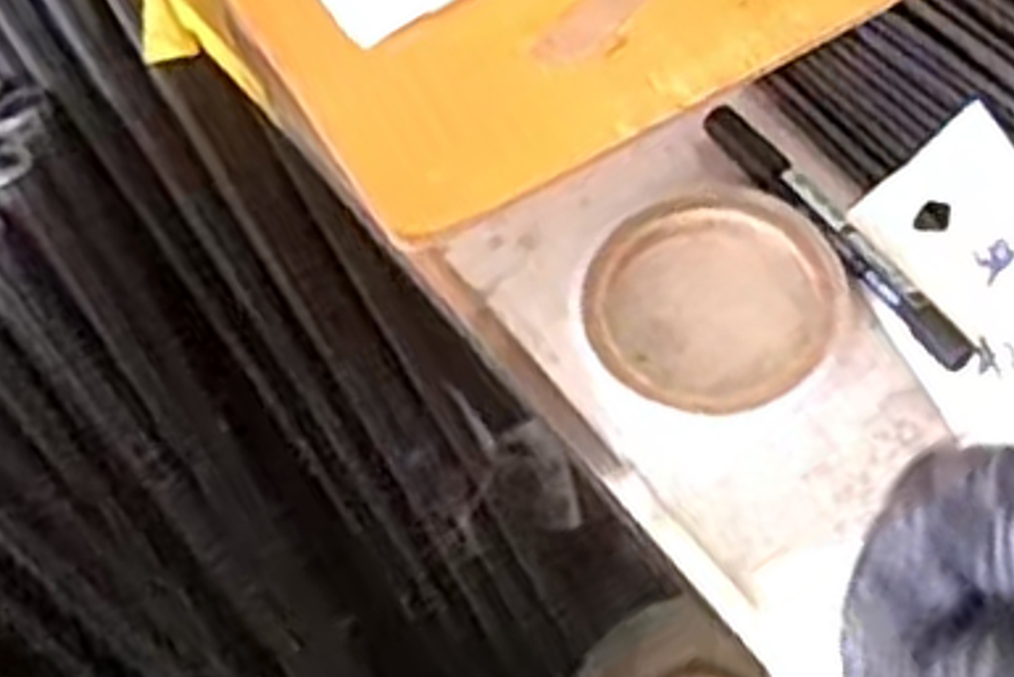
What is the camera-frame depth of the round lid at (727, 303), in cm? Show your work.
Edge pixels: (579, 307), (844, 307)
Actual size across the view ≈ 9.6 cm
Apparent size = 844 - 579 = 265 px
Focal length ≈ 1610 px
Depth = focal length × actual size / apparent size = 1610 × 9.6 / 265 = 58.3 cm
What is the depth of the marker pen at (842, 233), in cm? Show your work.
Edge pixels: (709, 111), (969, 365)
Actual size across the view ≈ 13.7 cm
Apparent size = √((969 - 709)² + (365 - 111)²) = 363 px
Depth = focal length × actual size / apparent size = 1610 × 13.7 / 363 = 60.8 cm
